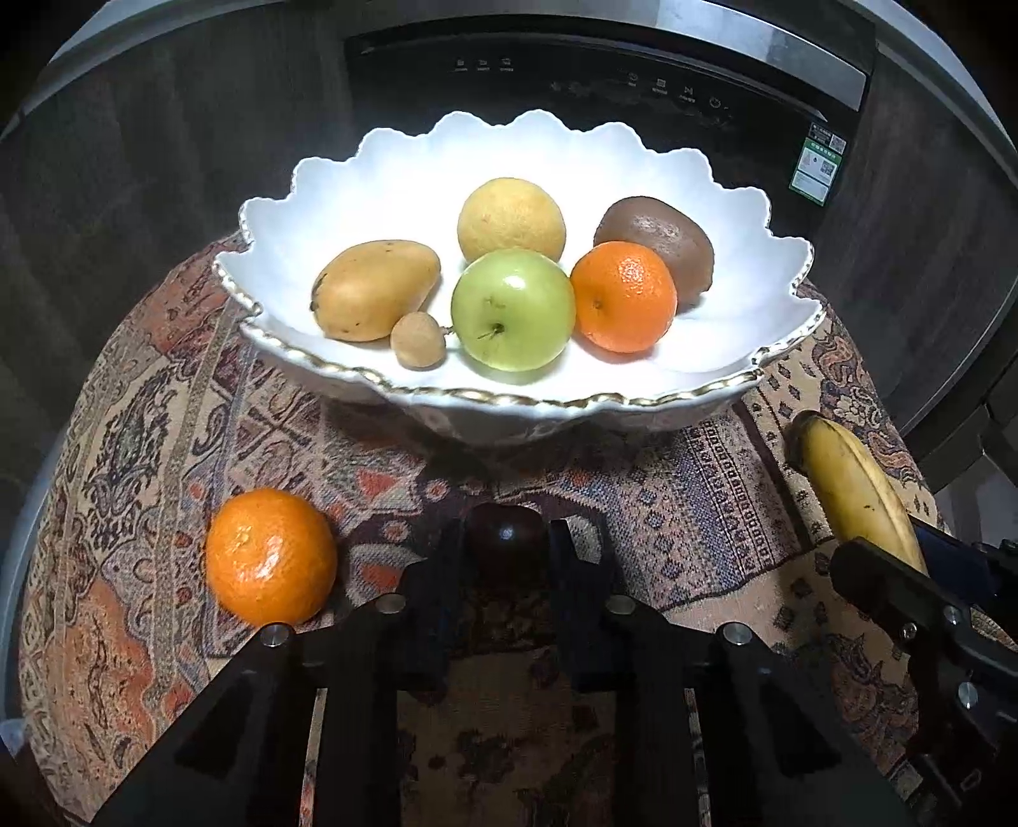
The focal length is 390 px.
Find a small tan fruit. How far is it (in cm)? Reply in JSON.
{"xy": [418, 339], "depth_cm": 14.9}
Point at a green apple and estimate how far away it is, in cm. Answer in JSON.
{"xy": [513, 309], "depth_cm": 13.1}
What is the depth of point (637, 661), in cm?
6.1
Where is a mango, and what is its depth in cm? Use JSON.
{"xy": [376, 290], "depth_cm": 14.3}
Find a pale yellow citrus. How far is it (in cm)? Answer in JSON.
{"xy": [511, 220], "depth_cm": 15.3}
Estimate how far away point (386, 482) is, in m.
0.140
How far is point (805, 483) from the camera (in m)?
0.137
